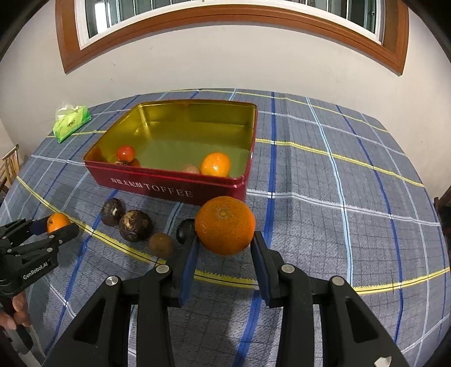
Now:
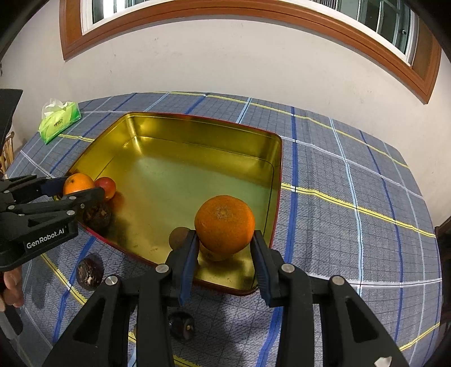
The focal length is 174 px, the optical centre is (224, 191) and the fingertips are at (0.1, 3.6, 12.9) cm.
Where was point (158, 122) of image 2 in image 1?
[165, 108]
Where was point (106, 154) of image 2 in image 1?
[119, 139]
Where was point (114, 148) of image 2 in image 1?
[126, 134]
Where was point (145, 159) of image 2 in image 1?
[153, 140]
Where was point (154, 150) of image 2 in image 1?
[161, 131]
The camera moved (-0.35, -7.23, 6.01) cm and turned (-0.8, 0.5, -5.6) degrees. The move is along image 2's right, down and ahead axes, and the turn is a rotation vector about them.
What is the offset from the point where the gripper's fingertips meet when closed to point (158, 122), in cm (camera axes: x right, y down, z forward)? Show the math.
Match in image 1: (165, 108)
Lens distortion: too large to triangulate
Depth ≈ 22.7 cm
Right of the camera ≈ -9.6 cm
Down from the camera ≈ -10.1 cm
From the fingertips = (right, down, depth) - fingertips = (-9.6, -10.1, 22.7) - (0.1, 3.6, 12.9) = (-9.7, -13.7, 9.8) cm
Would closing now pinch that exact spot? no
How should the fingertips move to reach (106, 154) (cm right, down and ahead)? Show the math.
Match in image 1: (119, 139)
Lens distortion: too large to triangulate
Depth ≈ 20.8 cm
Right of the camera ≈ -17.4 cm
Down from the camera ≈ -5.4 cm
From the fingertips = (right, down, depth) - fingertips = (-17.4, -5.4, 20.8) - (0.1, 3.6, 12.9) = (-17.5, -9.0, 7.9) cm
Would closing now pinch that exact spot? no
